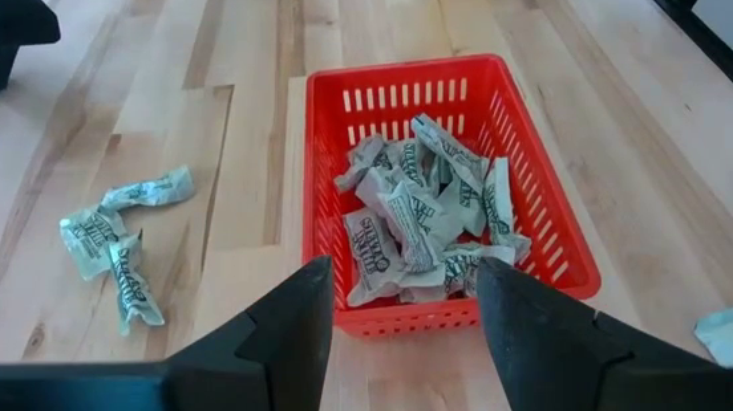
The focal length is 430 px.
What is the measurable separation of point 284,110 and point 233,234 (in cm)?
11.1

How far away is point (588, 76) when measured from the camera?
0.324 m

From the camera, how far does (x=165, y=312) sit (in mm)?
228

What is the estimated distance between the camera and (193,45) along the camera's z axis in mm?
384

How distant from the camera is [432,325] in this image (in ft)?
0.634

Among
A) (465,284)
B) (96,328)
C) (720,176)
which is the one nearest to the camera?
(465,284)

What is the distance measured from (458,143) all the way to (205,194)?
0.534 feet

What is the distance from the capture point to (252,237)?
0.253 metres

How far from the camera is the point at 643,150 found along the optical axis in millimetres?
274

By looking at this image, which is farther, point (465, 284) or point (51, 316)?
point (51, 316)

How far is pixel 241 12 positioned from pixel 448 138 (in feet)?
0.913

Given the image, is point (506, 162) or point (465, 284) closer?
point (465, 284)

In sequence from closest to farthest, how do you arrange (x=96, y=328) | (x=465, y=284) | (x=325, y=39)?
(x=465, y=284) → (x=96, y=328) → (x=325, y=39)

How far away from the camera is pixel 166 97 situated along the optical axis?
1.117ft

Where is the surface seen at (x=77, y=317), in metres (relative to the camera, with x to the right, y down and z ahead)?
(-0.155, 0.060, 0.229)

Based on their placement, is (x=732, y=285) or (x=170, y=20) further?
(x=170, y=20)

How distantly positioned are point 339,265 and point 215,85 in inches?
8.34

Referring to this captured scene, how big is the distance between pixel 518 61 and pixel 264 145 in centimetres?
20.9

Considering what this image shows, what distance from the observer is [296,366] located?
71 millimetres

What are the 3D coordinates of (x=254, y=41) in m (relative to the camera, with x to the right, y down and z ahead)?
(-0.100, -0.146, 0.381)

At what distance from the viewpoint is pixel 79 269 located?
0.240 m

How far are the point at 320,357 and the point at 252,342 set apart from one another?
1.12 inches

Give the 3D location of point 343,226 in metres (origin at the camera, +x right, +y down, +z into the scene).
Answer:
(-0.013, 0.011, 0.241)
